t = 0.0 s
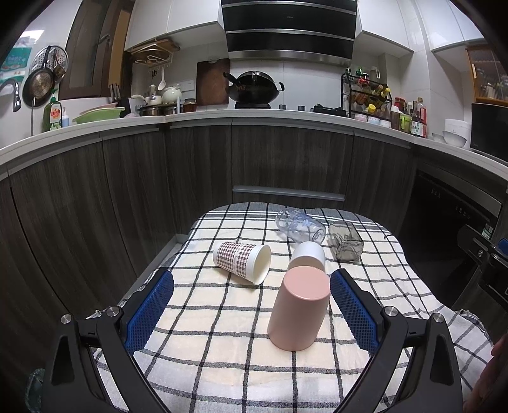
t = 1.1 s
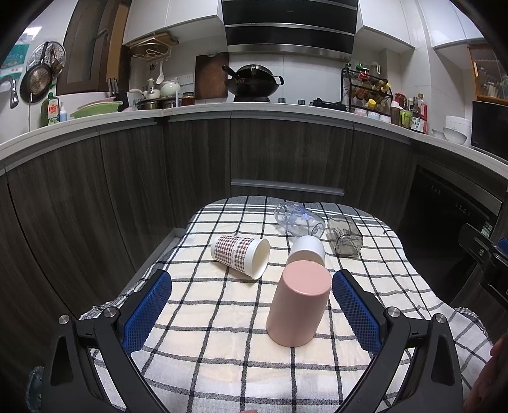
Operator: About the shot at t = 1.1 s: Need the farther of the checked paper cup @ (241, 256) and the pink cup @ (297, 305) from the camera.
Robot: The checked paper cup is the more distant one.
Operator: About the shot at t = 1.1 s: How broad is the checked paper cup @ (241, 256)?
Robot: About 57 mm across.
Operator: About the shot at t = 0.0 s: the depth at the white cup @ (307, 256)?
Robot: About 306 mm.
